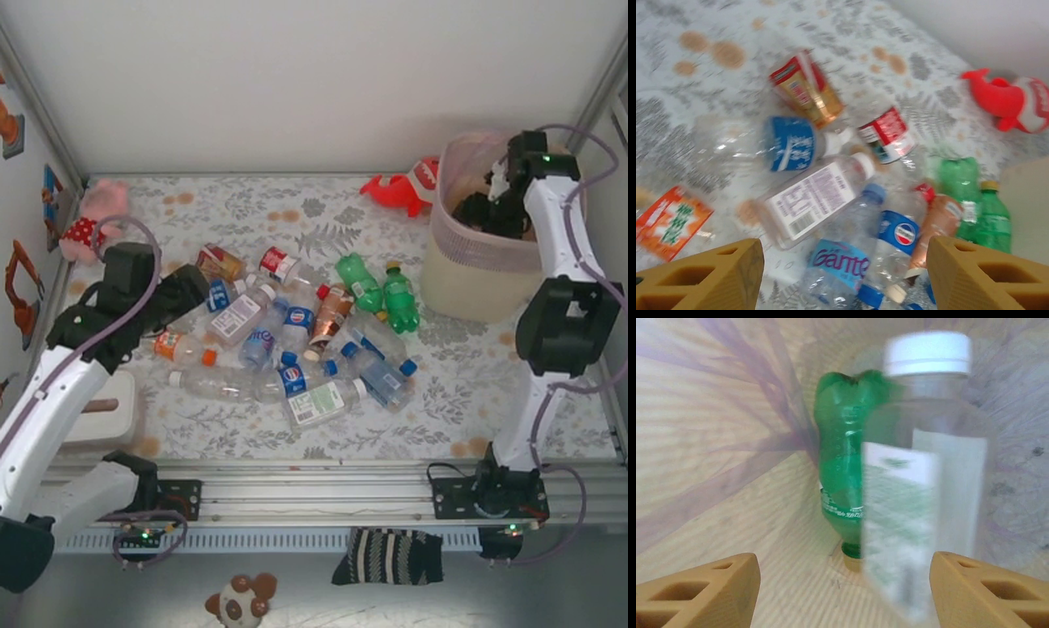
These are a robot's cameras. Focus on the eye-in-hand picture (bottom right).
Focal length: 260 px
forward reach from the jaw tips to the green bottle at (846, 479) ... 9 centimetres
